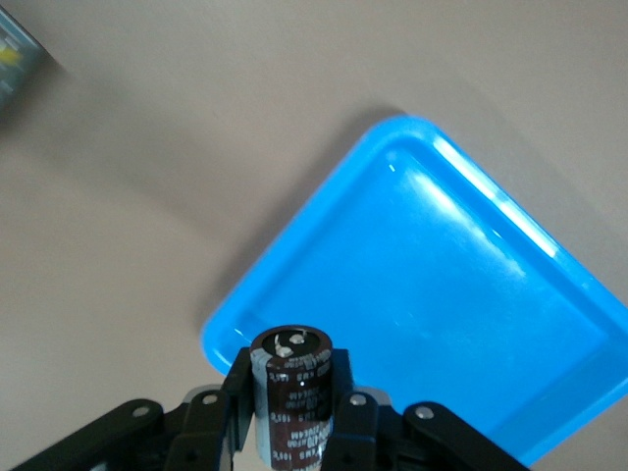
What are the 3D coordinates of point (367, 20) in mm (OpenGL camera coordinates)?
(35, 154, -265)

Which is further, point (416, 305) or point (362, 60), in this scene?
point (416, 305)

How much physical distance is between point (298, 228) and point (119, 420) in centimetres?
18.9

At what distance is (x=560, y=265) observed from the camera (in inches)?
11.31

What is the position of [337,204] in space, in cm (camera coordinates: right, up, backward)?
(1.4, 2.6, -27.8)

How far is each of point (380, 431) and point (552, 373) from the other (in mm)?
327

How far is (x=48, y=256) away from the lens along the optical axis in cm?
32.2

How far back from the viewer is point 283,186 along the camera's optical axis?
0.30 m

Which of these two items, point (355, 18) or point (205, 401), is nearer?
point (205, 401)

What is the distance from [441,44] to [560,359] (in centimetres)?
29.7

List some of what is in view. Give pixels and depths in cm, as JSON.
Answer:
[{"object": "tray", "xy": [443, 294], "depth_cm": 33.0}, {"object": "dark brown electrolytic capacitor", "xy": [295, 393], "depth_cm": 13.0}]

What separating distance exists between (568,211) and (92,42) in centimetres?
38.7

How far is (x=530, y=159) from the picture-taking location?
0.30 m

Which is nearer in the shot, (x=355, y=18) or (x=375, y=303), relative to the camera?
(x=355, y=18)

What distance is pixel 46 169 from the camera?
29.8cm

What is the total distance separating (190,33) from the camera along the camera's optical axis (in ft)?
0.88

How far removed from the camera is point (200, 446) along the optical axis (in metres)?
0.09

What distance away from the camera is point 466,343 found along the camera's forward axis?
346 mm
